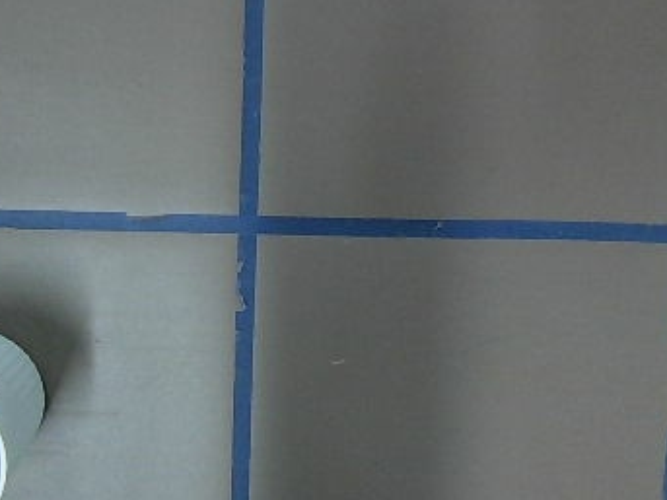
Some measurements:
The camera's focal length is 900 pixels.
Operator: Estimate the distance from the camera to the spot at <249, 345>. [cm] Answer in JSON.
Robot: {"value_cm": 48.7}
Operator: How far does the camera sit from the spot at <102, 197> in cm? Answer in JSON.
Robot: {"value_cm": 46.8}
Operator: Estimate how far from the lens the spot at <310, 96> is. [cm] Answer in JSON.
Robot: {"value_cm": 47.2}
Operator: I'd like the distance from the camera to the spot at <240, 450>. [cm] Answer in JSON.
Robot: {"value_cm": 49.5}
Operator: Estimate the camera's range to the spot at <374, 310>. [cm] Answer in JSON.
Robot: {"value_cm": 49.2}
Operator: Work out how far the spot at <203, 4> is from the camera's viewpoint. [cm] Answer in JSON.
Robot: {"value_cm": 45.9}
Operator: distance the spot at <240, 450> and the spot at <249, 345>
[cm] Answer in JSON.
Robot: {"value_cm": 6.0}
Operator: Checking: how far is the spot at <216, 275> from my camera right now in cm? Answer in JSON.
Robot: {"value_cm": 48.0}
